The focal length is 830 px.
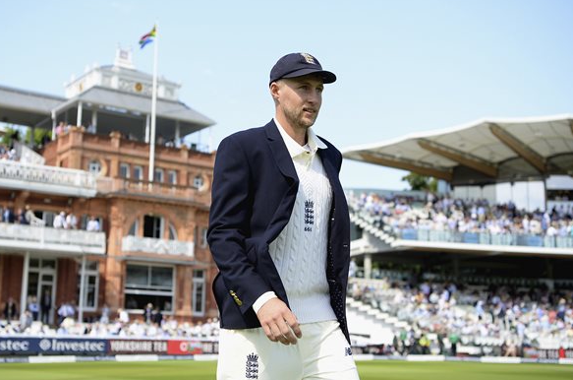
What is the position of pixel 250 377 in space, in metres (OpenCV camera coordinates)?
(-0.17, 0.89, 3.93)

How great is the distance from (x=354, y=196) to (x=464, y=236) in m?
8.73

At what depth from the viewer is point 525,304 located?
141ft

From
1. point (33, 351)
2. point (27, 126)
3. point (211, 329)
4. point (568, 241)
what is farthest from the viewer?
point (27, 126)

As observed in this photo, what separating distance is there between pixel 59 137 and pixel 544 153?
95.5 feet

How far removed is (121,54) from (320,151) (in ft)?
169

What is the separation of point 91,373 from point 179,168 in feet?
105

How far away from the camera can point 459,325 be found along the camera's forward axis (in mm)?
37973

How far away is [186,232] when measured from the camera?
48.1 meters

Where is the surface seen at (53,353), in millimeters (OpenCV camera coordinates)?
(-7925, 5568, 28292)

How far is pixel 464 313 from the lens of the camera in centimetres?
3966

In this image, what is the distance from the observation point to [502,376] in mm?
22378

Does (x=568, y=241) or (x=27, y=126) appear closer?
(x=568, y=241)

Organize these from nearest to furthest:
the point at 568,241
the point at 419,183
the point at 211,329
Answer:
the point at 211,329, the point at 568,241, the point at 419,183

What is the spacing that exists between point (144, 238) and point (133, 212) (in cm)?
179

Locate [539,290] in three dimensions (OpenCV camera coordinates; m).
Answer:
(14.01, 5.59, 46.13)

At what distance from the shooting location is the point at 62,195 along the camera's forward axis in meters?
43.7

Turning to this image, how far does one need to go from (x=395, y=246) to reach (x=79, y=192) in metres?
17.1

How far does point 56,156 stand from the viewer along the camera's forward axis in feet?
162

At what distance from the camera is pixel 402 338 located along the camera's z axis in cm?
3657

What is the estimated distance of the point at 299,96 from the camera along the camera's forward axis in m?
4.25

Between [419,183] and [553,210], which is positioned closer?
[553,210]

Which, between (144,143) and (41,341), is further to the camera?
(144,143)
